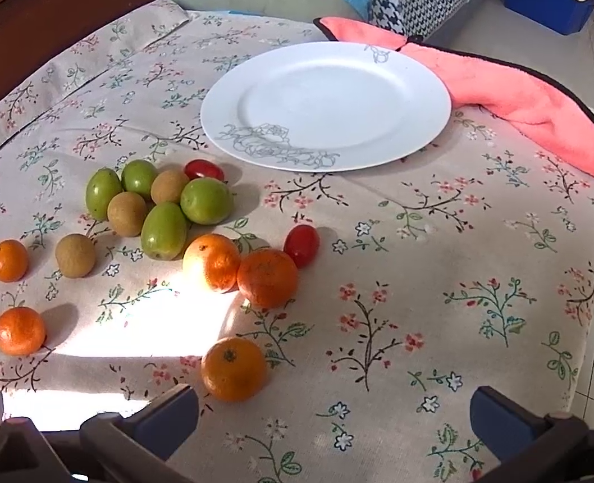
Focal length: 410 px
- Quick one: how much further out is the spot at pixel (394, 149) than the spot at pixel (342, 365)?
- Approx. 3 inches
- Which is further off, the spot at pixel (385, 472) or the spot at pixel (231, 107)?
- The spot at pixel (231, 107)
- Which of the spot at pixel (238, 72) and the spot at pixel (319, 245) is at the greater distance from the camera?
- The spot at pixel (238, 72)
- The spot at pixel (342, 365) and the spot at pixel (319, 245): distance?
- Approx. 3 inches
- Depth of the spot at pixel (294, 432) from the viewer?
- Approx. 7 inches
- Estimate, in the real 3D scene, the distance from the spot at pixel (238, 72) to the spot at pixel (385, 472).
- Approx. 14 inches
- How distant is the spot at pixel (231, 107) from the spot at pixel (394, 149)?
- Approx. 6 inches
